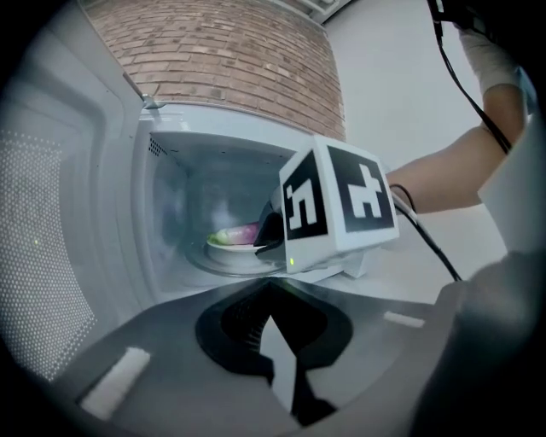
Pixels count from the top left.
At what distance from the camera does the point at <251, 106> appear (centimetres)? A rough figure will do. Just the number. 37
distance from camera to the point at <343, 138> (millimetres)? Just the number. 594
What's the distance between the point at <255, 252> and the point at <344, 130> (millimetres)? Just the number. 799
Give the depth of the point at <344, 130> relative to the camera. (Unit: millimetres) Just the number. 591
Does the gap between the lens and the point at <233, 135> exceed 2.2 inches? yes
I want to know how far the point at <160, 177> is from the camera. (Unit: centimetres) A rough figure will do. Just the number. 14
